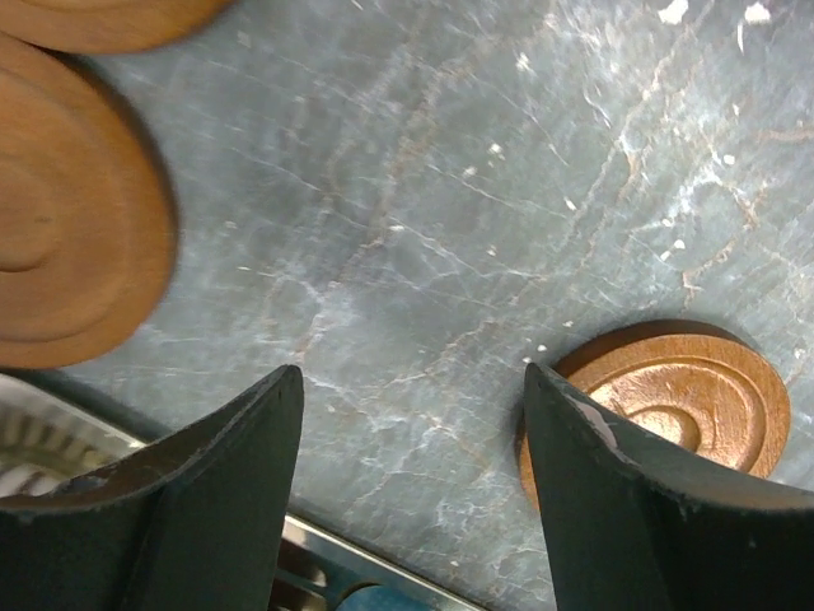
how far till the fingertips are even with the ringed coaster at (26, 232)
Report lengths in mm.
50 mm.
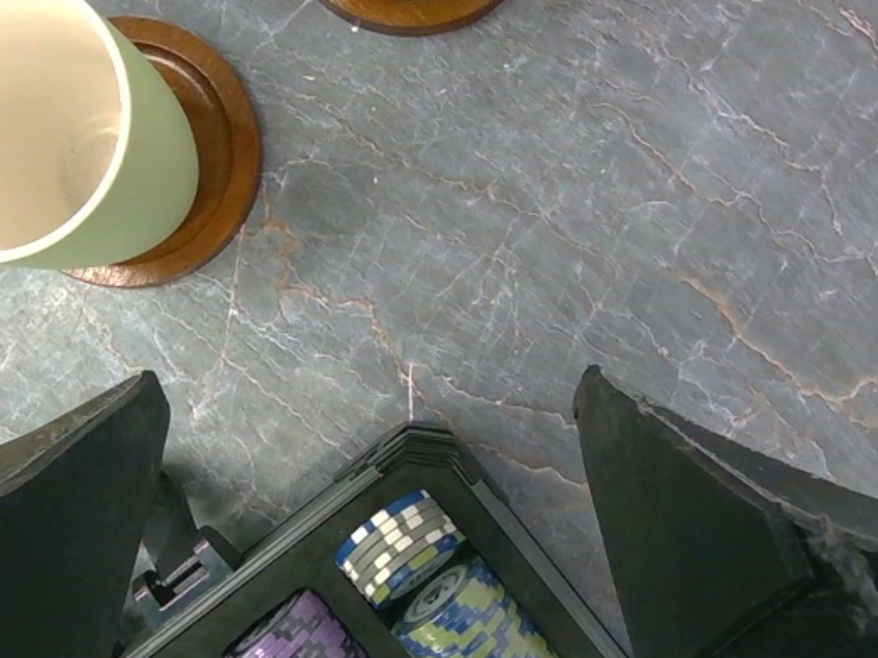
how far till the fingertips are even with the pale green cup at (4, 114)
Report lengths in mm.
127 mm.
